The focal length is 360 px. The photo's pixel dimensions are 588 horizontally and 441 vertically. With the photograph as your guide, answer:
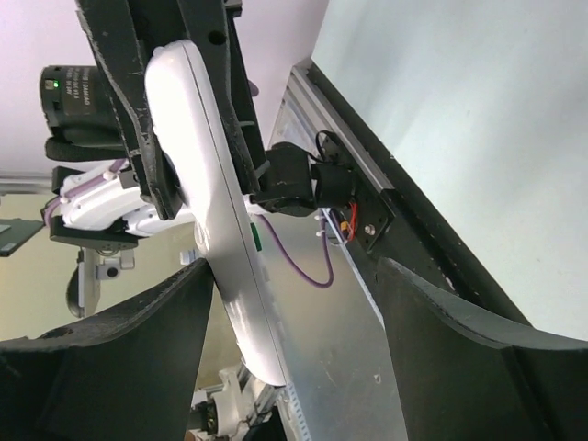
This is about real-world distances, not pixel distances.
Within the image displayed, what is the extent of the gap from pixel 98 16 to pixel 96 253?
2.501 feet

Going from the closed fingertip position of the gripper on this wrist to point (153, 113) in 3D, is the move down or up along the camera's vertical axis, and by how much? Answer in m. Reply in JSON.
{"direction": "up", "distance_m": 0.051}

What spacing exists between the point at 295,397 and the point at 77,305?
45.1 centimetres

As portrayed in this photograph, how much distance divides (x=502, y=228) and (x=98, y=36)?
33.1cm

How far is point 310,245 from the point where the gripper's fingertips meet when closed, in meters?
0.503

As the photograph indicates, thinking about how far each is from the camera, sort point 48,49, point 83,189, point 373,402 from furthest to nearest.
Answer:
1. point 48,49
2. point 373,402
3. point 83,189

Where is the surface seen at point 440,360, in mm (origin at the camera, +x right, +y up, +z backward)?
(34, -33, -84)

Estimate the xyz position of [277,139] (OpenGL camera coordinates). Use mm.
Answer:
(-44, 181, -778)

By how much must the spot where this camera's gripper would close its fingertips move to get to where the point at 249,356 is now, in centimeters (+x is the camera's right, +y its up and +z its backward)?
(-1.9, -3.9, -0.1)

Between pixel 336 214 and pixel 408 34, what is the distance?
0.878ft

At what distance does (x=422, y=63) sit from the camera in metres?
0.402

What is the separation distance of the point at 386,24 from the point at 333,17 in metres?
0.148

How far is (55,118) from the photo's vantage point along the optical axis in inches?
9.17

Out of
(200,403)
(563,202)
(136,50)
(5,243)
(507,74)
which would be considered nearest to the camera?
(136,50)

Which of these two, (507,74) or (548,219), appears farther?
(507,74)

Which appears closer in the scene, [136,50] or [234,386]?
[136,50]

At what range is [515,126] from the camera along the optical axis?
0.308m

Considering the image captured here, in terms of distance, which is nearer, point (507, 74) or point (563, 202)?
point (563, 202)

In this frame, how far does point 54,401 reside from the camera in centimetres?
5.7

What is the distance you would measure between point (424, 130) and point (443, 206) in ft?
0.291

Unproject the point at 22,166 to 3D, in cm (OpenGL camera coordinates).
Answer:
(-53.0, 10.8, -68.3)

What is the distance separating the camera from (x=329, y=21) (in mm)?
579

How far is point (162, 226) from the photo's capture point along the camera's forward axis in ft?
1.610

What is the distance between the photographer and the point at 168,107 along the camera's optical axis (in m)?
0.106

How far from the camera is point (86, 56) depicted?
573 millimetres

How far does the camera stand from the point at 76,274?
0.661 meters

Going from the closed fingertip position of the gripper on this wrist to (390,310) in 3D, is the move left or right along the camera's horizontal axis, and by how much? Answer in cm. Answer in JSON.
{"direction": "right", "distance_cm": 3.5}
